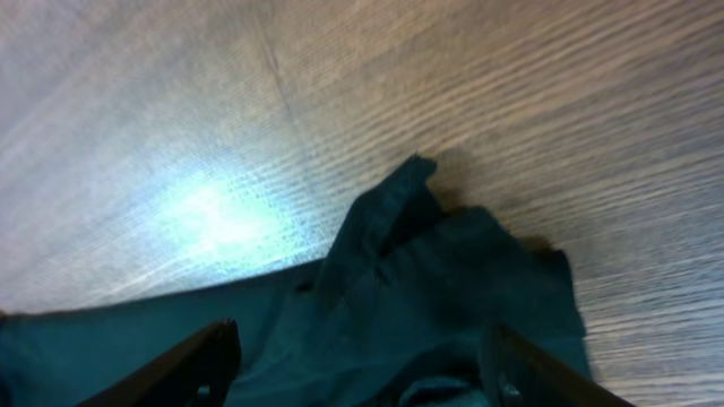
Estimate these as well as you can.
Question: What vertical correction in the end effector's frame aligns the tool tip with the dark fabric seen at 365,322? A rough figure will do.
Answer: 3 cm down.

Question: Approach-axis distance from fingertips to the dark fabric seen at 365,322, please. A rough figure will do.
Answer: Around 4 cm.

